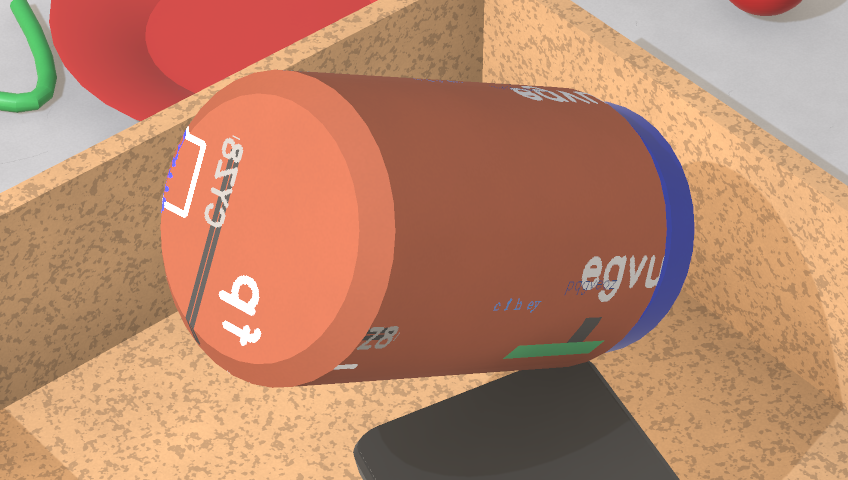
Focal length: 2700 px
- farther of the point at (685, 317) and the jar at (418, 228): the point at (685, 317)
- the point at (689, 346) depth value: 0.822m
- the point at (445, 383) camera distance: 0.810m
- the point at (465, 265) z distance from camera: 0.656m
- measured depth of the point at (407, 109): 0.657m
